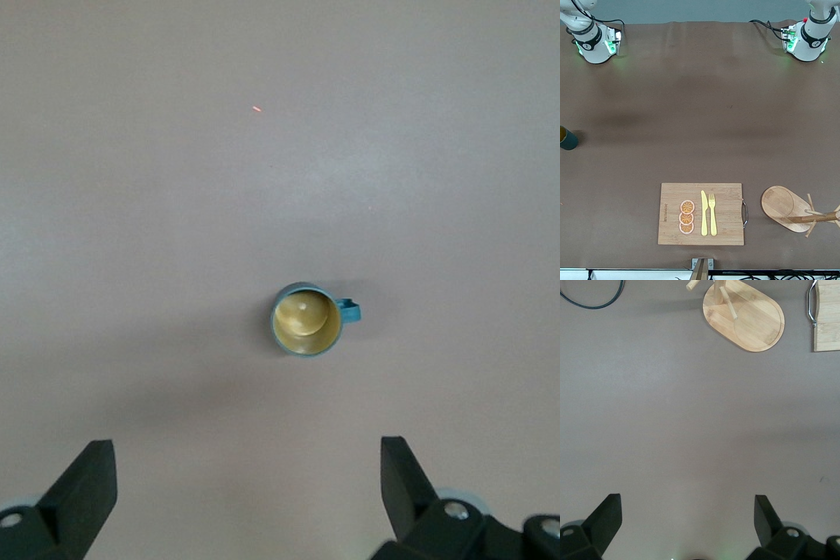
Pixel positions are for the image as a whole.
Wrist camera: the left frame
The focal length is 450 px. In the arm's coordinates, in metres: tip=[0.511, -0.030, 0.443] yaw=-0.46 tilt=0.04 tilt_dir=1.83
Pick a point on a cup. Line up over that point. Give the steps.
Cup: at (307, 321)
Spot straight below the gripper: (276, 301)
Gap right in the picture ≈ 0.040 m
Gap up in the picture ≈ -0.029 m
Picture right, in the arm's axes = (cos(yaw), sin(yaw)) = (cos(-0.46), sin(-0.46)) = (0.896, -0.444)
Picture up, in the arm's axes = (-sin(yaw), cos(yaw)) = (0.444, 0.896)
Move = gap right * picture right + gap up * picture up = 0.040 * (0.896, -0.444) + (-0.029) * (0.444, 0.896) = (0.023, -0.044) m
New position = tip + move = (0.511, -0.030) + (0.023, -0.044) = (0.534, -0.074) m
Distance to move = sqrt(0.023^2 + (-0.044)^2) = 0.050 m
Lined up already (within 0.02 m)? 0.050 >= 0.02, so no
